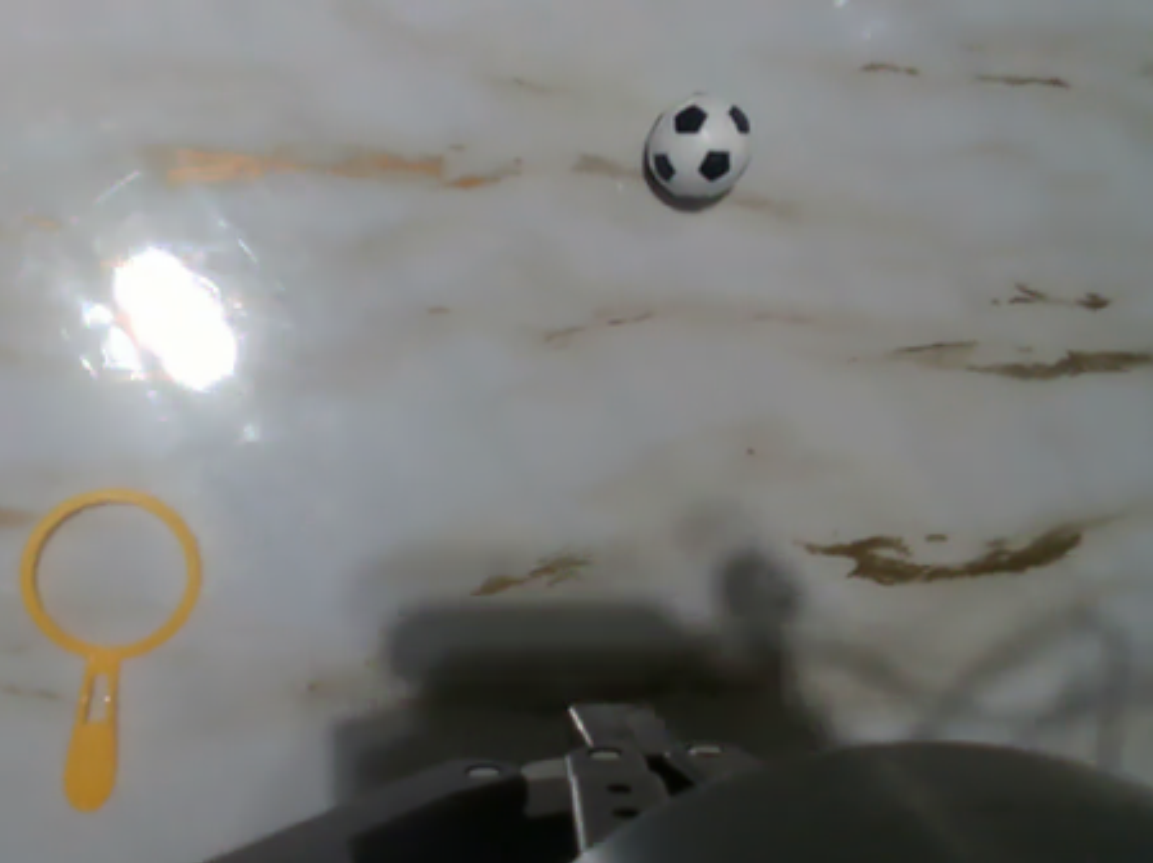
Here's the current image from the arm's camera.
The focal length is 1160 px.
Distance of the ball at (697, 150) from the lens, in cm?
39.8 cm.

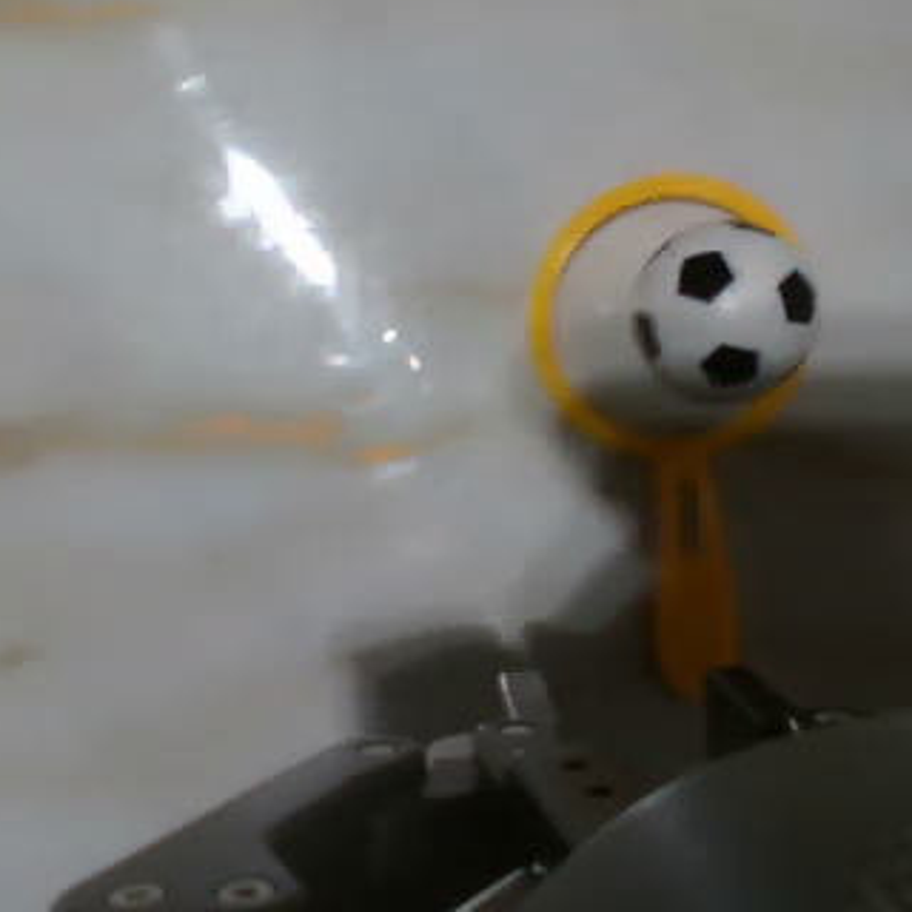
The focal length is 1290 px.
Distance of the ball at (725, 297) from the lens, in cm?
24.5 cm.

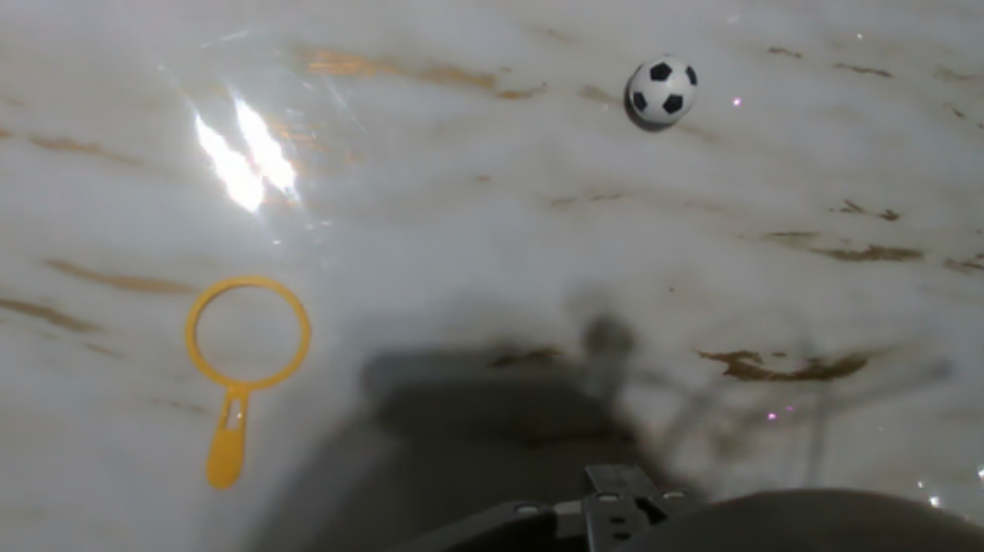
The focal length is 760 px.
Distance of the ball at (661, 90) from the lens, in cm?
39.9 cm.

